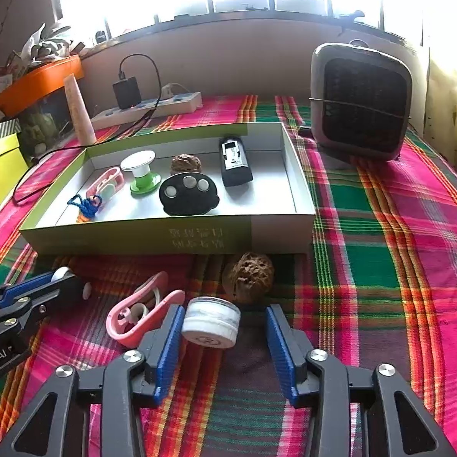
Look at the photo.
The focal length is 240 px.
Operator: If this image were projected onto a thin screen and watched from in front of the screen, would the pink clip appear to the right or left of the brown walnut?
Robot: Left
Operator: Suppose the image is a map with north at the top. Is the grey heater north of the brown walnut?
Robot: Yes
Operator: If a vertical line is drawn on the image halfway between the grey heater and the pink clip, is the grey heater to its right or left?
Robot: Right
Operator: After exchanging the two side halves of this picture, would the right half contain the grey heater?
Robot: No
